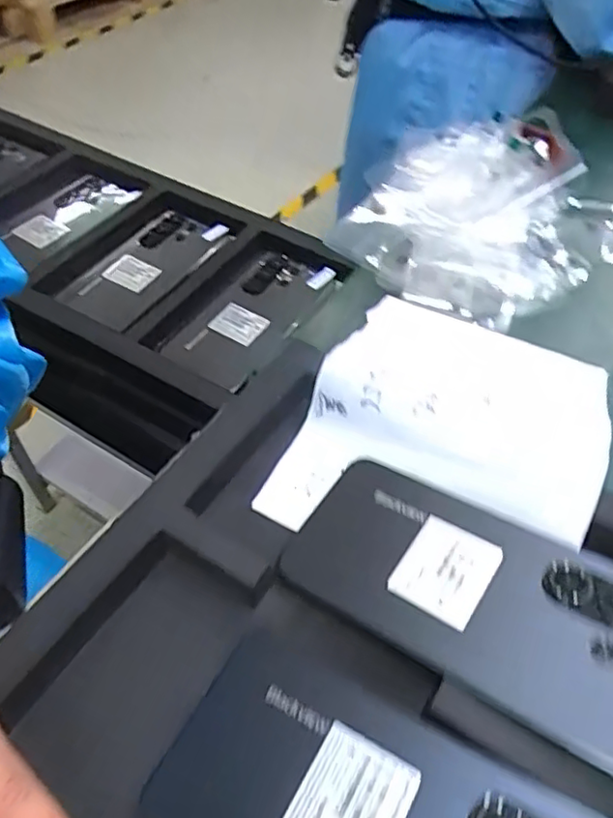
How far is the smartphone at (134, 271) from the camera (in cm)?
56.6
